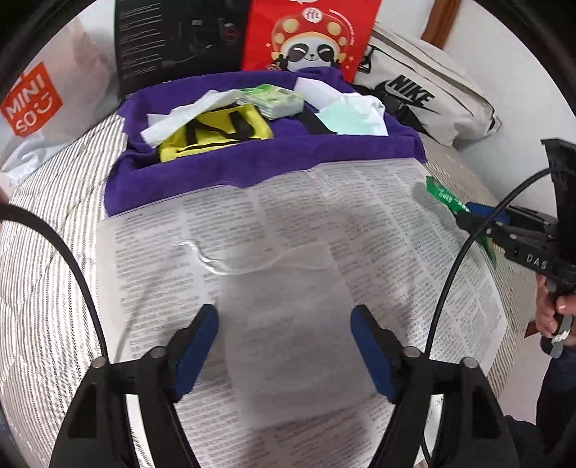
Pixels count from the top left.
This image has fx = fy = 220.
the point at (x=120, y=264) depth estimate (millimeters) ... 124
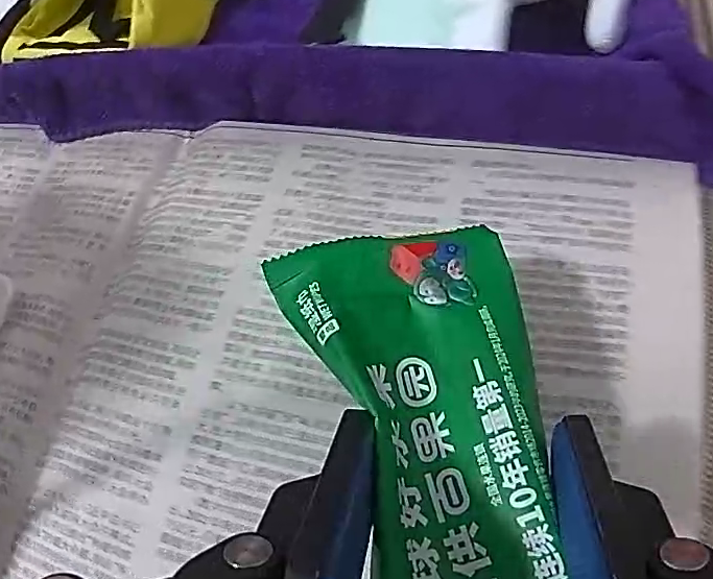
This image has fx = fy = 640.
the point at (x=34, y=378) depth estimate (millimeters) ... 191
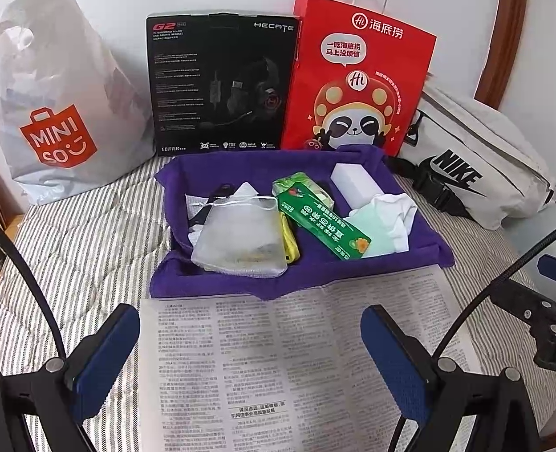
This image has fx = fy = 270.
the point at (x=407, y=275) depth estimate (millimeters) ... 320
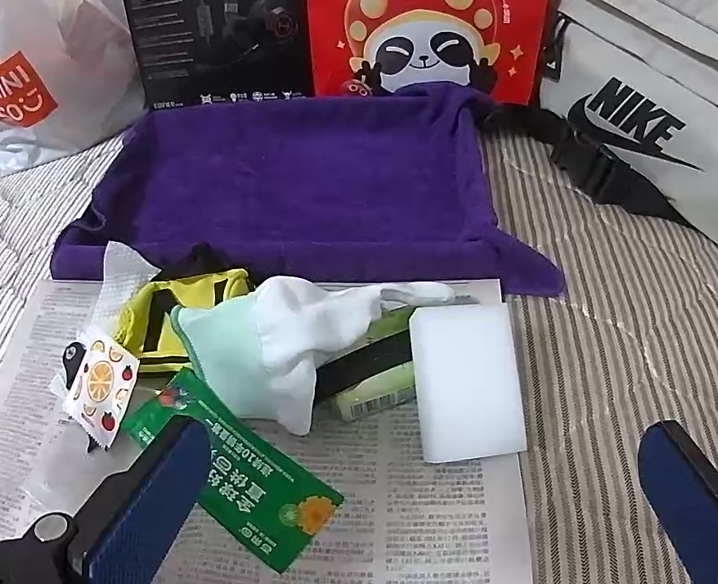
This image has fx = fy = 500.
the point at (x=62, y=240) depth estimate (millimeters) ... 363
